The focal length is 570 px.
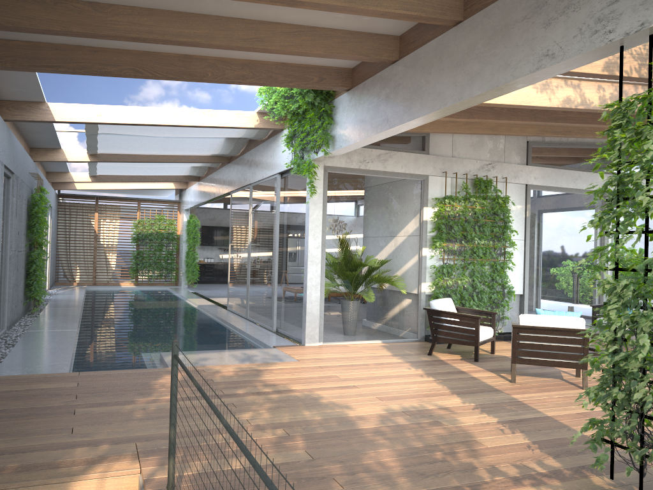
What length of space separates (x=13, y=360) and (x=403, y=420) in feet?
15.6

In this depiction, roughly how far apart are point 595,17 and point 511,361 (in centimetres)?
435

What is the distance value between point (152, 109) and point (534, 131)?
20.0 ft

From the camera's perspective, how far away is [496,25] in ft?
14.6

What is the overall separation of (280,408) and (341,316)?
3656 millimetres

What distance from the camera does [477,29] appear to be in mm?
4694

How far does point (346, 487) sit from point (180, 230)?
18.3 metres

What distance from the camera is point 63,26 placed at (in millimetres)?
4737

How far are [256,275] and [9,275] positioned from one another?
4.14m

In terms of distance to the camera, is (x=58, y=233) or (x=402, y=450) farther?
(x=58, y=233)

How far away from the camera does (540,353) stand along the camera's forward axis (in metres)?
6.16

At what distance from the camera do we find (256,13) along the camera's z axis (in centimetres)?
521

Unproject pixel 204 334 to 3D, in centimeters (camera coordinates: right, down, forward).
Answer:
(-208, 152, 961)

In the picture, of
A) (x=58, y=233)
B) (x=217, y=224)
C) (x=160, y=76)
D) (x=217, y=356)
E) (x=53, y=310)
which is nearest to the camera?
(x=160, y=76)

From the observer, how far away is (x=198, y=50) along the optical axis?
6153mm

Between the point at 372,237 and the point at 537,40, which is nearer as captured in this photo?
the point at 537,40

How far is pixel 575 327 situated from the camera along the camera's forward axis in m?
6.01

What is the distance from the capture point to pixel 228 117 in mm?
9115

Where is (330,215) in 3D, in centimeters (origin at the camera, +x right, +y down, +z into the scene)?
(6, -44, 845)

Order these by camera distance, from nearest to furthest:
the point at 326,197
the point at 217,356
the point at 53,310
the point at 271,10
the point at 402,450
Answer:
the point at 402,450, the point at 271,10, the point at 217,356, the point at 326,197, the point at 53,310

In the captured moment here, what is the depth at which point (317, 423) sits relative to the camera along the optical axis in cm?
454

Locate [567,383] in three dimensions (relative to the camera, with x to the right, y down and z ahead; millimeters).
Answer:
(2660, 1532, 6248)

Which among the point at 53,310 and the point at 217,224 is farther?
the point at 217,224
